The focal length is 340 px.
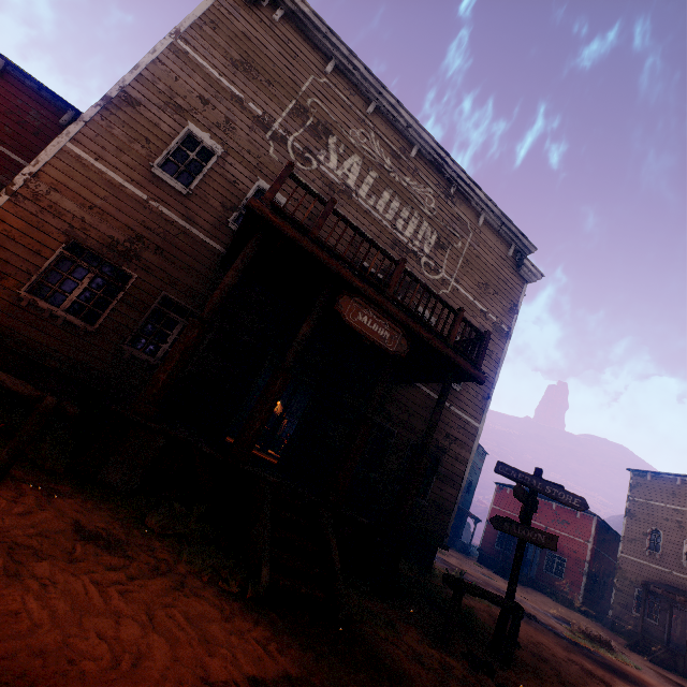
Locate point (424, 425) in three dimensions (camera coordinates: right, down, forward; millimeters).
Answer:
(2597, 2632, 11008)

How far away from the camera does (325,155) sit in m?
10.4

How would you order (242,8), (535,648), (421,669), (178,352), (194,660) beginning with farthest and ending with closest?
(242,8)
(535,648)
(178,352)
(421,669)
(194,660)

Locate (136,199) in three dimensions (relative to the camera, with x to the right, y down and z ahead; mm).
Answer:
(-4716, -3295, 7840)

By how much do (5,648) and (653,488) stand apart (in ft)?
112

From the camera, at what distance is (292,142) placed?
9859mm

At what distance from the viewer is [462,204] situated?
12961 millimetres

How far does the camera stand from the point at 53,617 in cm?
217

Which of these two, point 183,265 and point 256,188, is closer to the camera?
point 183,265

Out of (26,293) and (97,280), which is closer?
(26,293)

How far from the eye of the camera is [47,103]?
966 centimetres

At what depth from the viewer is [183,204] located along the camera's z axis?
327 inches

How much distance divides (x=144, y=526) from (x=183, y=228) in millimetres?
6628

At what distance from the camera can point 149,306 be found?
7750 mm

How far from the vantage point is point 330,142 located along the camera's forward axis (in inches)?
413

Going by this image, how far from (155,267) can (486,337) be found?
7.91m

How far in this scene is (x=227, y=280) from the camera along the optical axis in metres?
5.91

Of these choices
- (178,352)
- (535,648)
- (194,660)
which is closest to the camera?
(194,660)

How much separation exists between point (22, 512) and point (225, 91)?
10161mm

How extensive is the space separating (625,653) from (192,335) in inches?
939

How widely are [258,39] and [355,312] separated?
357 inches

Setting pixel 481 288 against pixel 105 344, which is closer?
pixel 105 344

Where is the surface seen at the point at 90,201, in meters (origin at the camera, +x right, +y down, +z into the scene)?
(-5.46, -3.07, 7.42)
